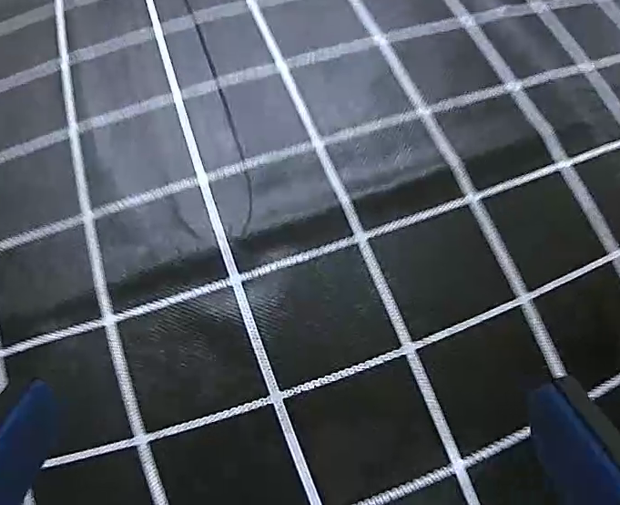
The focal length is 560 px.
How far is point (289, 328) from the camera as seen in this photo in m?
0.20

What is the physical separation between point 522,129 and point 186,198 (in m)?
0.15

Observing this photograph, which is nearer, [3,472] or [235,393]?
[3,472]

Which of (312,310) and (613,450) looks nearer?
(613,450)

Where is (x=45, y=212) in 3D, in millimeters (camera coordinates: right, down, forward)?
(-112, -16, 217)

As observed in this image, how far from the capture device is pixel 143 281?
0.21m

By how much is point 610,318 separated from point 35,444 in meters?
0.20

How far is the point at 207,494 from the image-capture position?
0.580 feet

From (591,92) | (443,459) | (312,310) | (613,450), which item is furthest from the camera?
(591,92)

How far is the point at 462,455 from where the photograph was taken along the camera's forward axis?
183 mm

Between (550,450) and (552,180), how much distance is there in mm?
157

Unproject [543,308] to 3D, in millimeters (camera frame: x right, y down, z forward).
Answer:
(91, 23, 204)

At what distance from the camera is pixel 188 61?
0.25 m

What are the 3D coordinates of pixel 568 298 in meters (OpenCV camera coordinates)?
(0.103, 0.019, 0.206)

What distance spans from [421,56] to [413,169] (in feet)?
0.21

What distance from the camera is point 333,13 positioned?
0.26 m

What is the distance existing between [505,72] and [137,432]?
22.7 cm

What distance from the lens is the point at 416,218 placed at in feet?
0.72

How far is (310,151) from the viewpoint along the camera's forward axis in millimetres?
230

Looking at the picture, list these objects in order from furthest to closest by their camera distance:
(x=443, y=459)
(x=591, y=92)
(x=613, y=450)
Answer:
1. (x=591, y=92)
2. (x=443, y=459)
3. (x=613, y=450)

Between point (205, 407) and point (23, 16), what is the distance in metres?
0.24

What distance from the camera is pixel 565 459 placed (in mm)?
93
